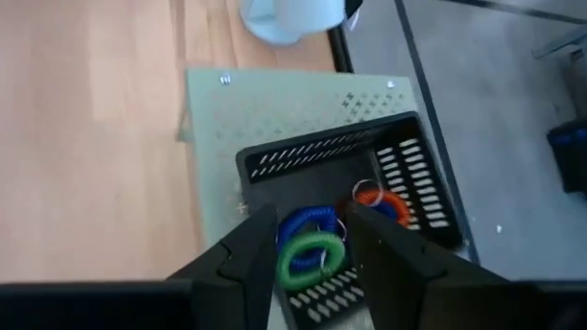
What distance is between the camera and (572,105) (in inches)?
99.05

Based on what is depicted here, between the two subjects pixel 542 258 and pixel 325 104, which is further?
pixel 542 258

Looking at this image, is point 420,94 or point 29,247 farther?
point 420,94

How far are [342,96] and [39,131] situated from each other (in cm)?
30.7

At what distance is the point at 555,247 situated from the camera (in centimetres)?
200.5

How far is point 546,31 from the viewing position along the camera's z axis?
263.4 centimetres

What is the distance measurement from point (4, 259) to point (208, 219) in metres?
0.220

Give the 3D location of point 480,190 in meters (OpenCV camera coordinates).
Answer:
(1.097, 0.149, 1.849)

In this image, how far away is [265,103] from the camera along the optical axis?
25.5 cm

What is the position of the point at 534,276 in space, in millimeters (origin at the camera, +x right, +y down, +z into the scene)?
(1426, 661, 1860)

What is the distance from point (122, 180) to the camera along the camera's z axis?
332 millimetres

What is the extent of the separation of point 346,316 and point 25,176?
32.3 centimetres

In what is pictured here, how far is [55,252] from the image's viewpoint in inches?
11.54

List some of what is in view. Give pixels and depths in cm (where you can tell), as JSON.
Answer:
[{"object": "pale green perforated stand", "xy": [222, 156], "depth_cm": 22.8}, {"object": "black mesh basket", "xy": [351, 165]}]

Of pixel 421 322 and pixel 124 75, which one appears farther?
pixel 124 75

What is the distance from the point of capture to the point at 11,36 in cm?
32.0

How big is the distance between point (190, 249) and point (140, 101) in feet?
0.595

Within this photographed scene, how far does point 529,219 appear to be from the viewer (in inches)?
77.50
